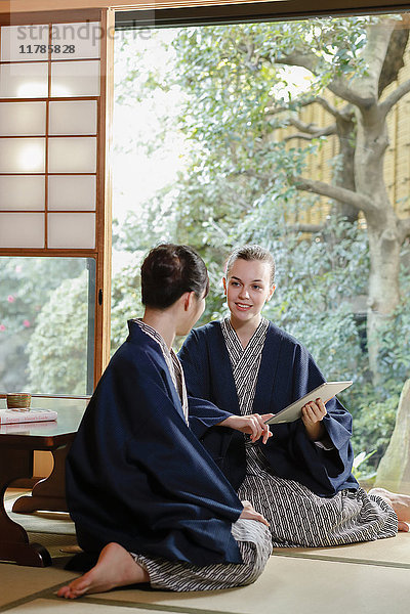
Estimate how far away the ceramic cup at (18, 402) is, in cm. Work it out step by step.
Edges: (6, 401), (31, 401)
Real span ≈ 10.2 cm
Span in pixels = 31 − 6 = 25 px
Focal length ≈ 830 px
Distance from the camera = focal length × real span / span in pixels = 830 × 10.2 / 25 = 338.6 cm
